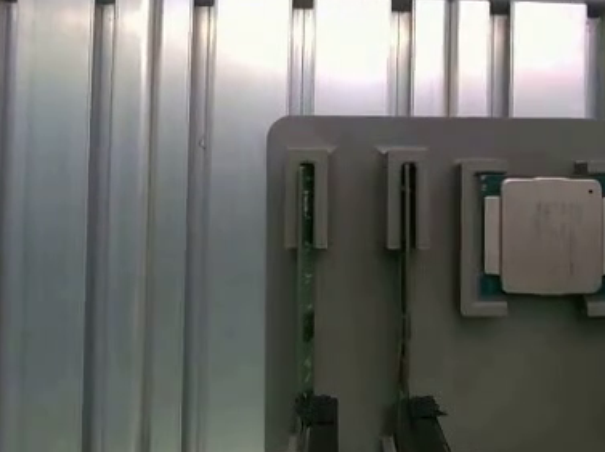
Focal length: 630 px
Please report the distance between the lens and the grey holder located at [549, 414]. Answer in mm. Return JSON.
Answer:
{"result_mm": 244}
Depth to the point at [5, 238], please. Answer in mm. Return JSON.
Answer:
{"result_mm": 259}
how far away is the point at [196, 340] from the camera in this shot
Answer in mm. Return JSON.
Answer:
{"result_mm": 257}
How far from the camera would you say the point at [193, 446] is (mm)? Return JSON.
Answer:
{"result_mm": 259}
